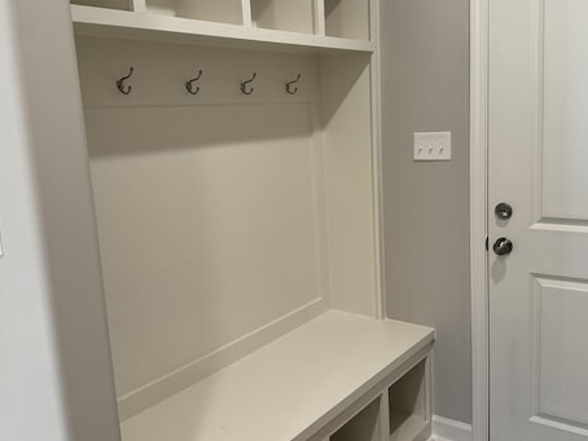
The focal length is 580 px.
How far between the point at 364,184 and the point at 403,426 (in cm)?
102

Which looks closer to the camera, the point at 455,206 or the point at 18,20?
the point at 18,20

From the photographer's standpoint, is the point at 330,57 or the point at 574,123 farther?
the point at 330,57

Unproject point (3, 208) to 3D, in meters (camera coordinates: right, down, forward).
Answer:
(-0.51, -0.02, 1.03)

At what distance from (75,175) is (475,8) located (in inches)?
63.6

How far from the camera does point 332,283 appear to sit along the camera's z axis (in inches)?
104

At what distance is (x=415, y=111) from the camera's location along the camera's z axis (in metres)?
2.29

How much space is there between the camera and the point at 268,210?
228cm

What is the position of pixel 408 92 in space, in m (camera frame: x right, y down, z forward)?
(0.45, -0.51, 2.30)

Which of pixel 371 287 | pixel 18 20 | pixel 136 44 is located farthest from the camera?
pixel 371 287

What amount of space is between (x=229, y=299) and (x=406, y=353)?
70 centimetres

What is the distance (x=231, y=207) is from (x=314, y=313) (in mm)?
714

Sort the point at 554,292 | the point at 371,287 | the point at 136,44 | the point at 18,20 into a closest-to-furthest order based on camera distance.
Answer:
the point at 18,20 < the point at 136,44 < the point at 554,292 < the point at 371,287

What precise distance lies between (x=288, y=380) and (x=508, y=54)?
1372 millimetres

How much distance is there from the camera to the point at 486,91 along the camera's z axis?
2.09 meters

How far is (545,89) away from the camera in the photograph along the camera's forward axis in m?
1.98

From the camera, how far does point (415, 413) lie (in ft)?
8.18

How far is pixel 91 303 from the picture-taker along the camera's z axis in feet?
3.50

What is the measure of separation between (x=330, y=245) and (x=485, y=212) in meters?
0.71

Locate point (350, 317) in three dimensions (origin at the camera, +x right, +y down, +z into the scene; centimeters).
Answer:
(25, 43, 258)

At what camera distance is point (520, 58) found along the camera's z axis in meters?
2.00

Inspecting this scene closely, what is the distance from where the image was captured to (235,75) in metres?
2.09
